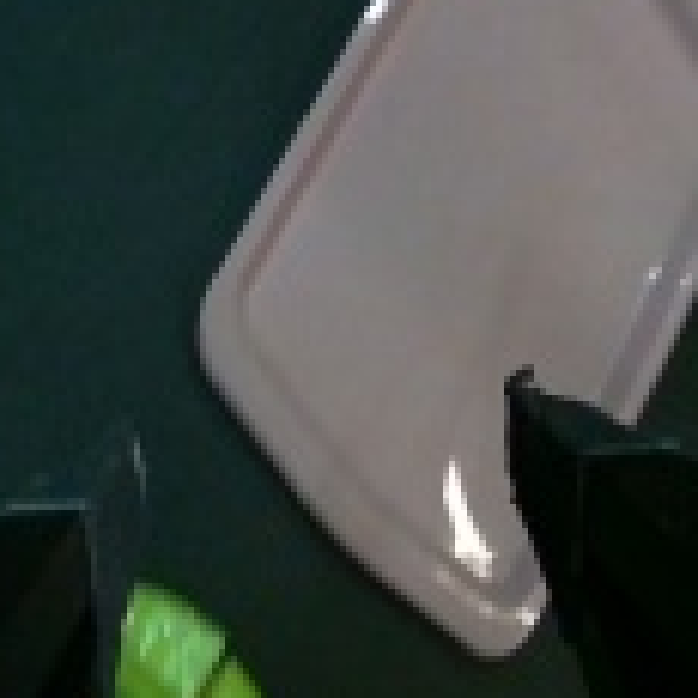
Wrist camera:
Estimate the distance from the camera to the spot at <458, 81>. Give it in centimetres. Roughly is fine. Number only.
33
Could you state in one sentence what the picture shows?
The picture shows a pale board with a grooved border on a dark surface, with part of a shiny green object and the dark fingers of a gripper also in view.
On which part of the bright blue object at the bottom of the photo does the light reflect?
The object is green, not blue.
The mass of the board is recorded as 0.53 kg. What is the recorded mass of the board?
The recorded mass of the board is 0.53 kg.
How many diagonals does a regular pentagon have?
Five diagonals.
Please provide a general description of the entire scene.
A pale, pinkish-grey board with rounded corners and a groove along its border lies on a dark surface. A bright green, glossy object is partly visible near the bottom left. The dark fingers of a gripper extend into the view from the lower left and the right.
